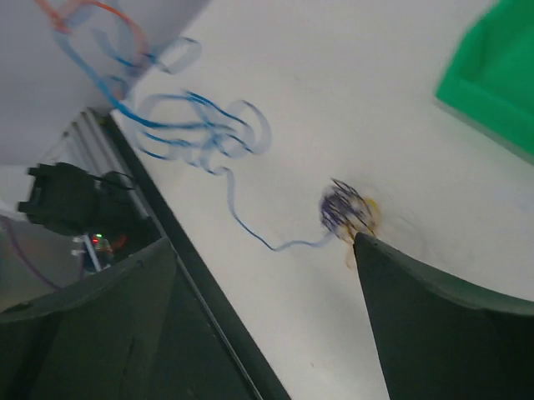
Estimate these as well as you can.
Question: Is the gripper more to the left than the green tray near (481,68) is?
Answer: Yes

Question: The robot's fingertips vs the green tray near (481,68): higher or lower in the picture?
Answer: Lower

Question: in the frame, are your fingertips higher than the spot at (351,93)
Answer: No

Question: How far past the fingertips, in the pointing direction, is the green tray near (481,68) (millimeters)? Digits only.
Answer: 259

